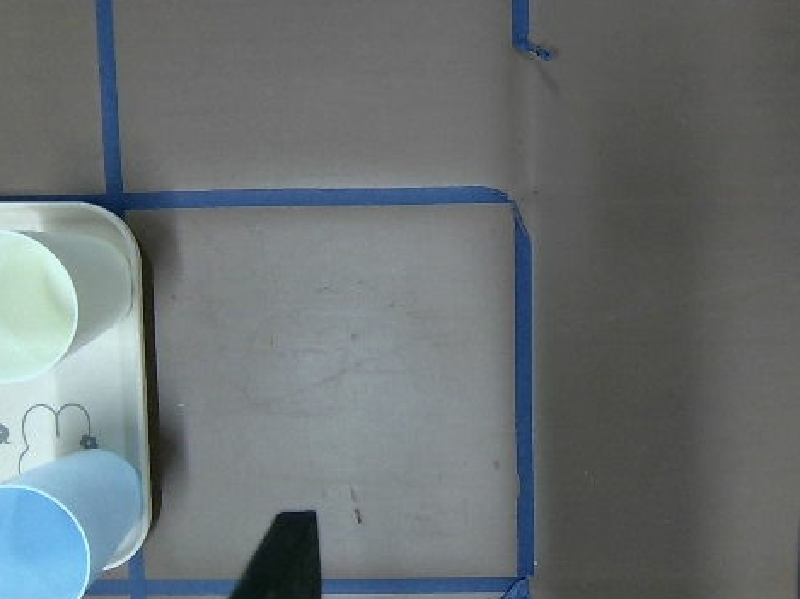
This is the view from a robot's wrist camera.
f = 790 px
For horizontal centring in the photo, must the tray at (86, 405) travel left or right?
Answer: right
If the gripper wants to line up with the cup, which way should it move laterally?
Answer: left
Toward the tray at (86, 405), does the cup need to move up or down in the image?
Answer: up
